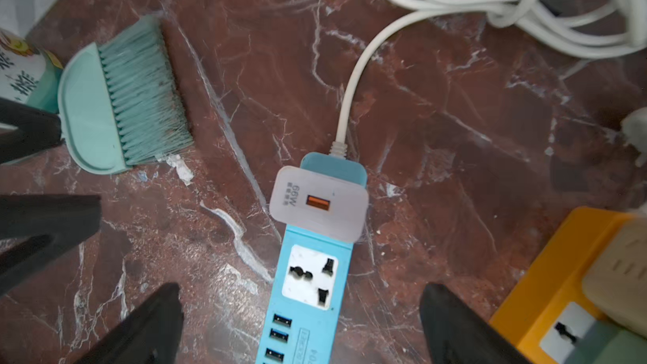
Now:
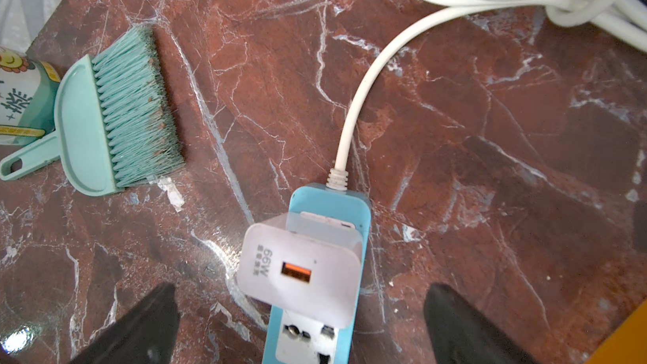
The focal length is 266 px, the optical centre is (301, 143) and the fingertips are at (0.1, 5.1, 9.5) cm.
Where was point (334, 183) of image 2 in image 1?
[335, 150]
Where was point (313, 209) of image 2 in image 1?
[320, 170]
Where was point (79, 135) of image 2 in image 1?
[84, 118]
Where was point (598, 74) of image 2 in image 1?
[523, 63]
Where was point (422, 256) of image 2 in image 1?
[402, 207]
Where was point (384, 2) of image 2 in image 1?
[367, 5]
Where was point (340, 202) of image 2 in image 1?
[341, 164]
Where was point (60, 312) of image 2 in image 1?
[64, 290]
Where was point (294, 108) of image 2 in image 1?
[293, 91]
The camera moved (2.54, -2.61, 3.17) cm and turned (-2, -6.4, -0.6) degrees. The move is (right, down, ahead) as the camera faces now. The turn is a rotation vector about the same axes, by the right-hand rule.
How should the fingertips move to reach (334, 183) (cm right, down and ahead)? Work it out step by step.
Same point in image 1: (335, 150)
Lens distortion: small, but non-square pixels can throw off triangulation
Depth: about 17.3 cm
Right of the camera: about 2.2 cm
Down from the camera: about 2.4 cm
Offset = (right, down, depth) - fingertips = (2.2, 2.4, 17.3) - (0.1, 5.1, 9.5) = (2.1, -2.7, 7.8) cm
Between the fingers? no
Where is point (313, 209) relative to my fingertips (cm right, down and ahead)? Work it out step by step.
Same point in image 1: (320, 170)
Lens distortion: small
Corrected for the turn = (320, 170) rotated by (2, 6.4, 0.6) degrees = (350, 161)
Disparity in y = 161 - 209 = -48 px
Pixels from centre = 161 - 143 = 18 px
Depth = (focal length * move down - pixels from centre * move ahead) / disparity = (266 * (-2.61) - 18 * 3.17) / (-48) = (-694.26 - 57.06) / (-48) = -751.32 / (-48) = 15.7 cm
Right of the camera: about 0.7 cm
Down from the camera: about 3.6 cm
Offset = (right, down, depth) - fingertips = (0.7, 3.6, 15.7) - (0.1, 5.1, 9.5) = (0.6, -1.5, 6.2) cm
Between the fingers? no
